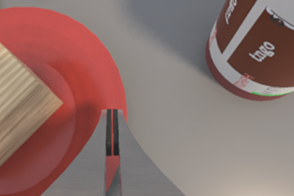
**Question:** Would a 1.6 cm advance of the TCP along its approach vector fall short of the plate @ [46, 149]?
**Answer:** yep

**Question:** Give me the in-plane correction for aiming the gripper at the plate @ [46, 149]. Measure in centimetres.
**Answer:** 4.5 cm left, then 5.1 cm down

